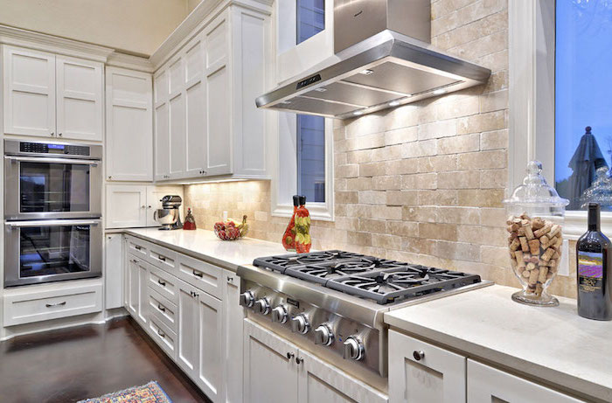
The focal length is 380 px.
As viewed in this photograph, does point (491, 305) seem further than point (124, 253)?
No

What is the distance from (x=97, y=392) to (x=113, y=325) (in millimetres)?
1415

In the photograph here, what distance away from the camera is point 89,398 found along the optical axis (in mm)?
2416

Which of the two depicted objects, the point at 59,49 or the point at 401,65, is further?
the point at 59,49

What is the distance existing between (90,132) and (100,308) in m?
1.78

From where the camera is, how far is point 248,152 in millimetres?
2777

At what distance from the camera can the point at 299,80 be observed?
1635 mm

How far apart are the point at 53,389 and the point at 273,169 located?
2109 millimetres

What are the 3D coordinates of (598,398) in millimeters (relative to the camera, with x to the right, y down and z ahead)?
(554, 373, 715)

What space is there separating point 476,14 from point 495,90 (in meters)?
0.35

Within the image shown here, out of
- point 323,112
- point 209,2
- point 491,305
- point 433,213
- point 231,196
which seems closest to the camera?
point 491,305

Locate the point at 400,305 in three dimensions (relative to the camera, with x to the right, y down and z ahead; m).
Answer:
(0.30, 0.33, 1.20)

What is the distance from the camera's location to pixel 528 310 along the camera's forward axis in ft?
3.80

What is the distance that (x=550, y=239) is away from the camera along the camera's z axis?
45.9 inches

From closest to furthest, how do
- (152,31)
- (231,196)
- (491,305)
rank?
1. (491,305)
2. (231,196)
3. (152,31)

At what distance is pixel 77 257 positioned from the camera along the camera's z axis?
12.4 feet

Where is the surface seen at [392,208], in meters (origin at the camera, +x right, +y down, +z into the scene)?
(0.45, 0.04, 1.96)

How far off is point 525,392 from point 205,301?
179 centimetres

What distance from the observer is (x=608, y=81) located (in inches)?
52.8

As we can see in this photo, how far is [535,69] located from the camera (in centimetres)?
142

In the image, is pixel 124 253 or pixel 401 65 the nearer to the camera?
pixel 401 65

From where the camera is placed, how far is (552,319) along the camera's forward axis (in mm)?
1073

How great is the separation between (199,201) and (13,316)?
1946mm
